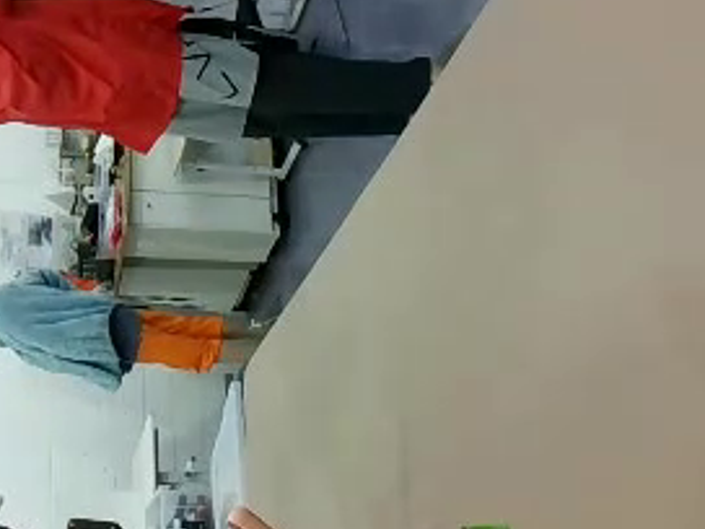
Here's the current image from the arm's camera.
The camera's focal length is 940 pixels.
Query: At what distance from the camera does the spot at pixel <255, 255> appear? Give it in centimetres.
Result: Depth: 522.6 centimetres.
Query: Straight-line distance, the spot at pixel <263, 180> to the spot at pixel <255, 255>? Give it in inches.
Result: I get 16.9 inches.
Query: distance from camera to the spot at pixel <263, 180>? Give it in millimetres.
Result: It's about 5108 millimetres away.
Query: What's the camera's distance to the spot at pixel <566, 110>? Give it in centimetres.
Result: Around 53.3 centimetres.
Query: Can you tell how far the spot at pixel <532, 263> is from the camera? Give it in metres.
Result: Looks like 0.567 metres.
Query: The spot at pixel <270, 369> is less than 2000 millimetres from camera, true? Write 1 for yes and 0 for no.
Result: 1
